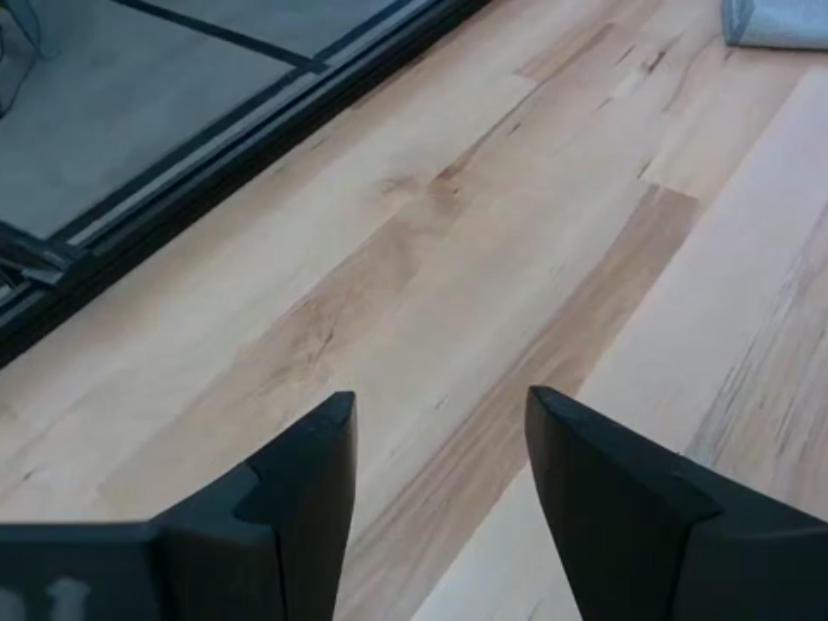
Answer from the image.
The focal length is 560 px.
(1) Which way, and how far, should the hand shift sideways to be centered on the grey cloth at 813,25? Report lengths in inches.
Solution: Right 10.0 in.
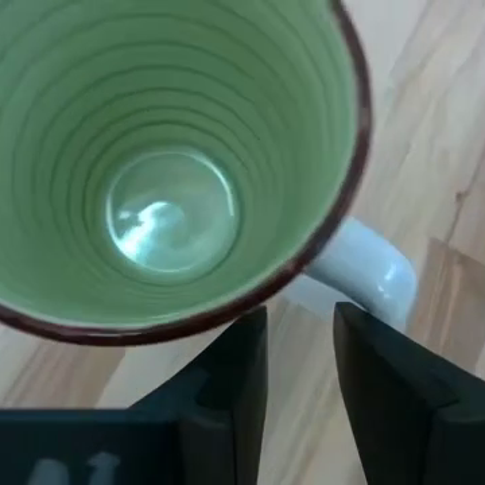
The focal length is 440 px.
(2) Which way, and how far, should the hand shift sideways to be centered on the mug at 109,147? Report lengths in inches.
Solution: Left 2.3 in.
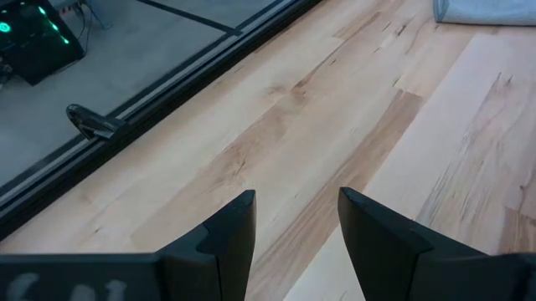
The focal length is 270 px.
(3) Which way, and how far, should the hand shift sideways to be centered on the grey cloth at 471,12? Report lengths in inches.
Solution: Right 9.8 in.
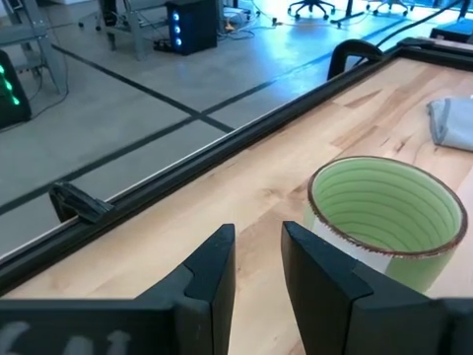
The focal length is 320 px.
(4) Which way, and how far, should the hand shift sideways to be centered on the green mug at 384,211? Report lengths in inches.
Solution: Right 4.0 in.
